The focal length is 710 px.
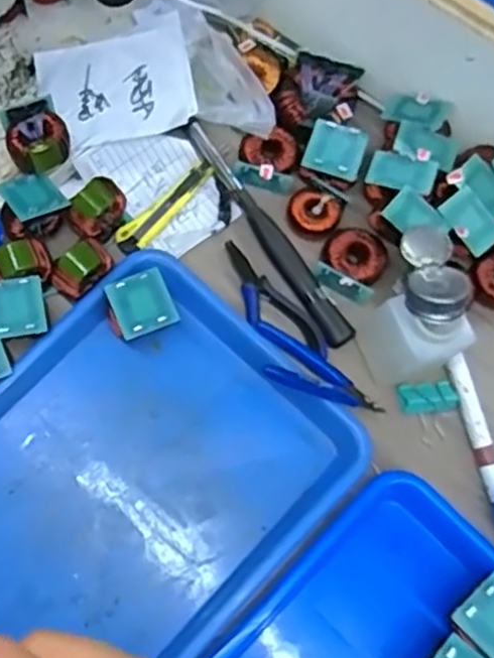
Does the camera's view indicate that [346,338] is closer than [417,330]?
No

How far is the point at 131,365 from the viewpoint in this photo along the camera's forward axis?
1.869ft

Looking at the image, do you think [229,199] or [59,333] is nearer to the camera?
[59,333]

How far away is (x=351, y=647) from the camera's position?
530mm

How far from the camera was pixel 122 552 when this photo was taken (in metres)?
0.527

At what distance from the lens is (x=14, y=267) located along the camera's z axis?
536mm

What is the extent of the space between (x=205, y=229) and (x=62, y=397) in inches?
7.50

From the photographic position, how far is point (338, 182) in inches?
25.06

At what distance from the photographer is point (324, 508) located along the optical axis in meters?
0.534

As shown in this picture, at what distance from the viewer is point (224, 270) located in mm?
612

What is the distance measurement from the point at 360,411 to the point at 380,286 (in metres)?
0.112

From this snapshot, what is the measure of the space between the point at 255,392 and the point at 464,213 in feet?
0.717

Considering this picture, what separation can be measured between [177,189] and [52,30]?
19.0 cm

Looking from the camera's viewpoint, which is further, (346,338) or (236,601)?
(346,338)

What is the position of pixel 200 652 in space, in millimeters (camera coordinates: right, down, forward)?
(-35, 227, 490)

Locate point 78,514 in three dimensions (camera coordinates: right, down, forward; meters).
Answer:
(-0.133, 0.144, 0.531)

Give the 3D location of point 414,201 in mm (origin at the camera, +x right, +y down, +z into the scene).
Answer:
(127, -100, 597)

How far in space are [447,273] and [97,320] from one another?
10.39 inches

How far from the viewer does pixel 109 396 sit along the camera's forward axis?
0.561 meters

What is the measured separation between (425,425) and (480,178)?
0.203 meters

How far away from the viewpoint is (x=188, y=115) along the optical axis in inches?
23.49
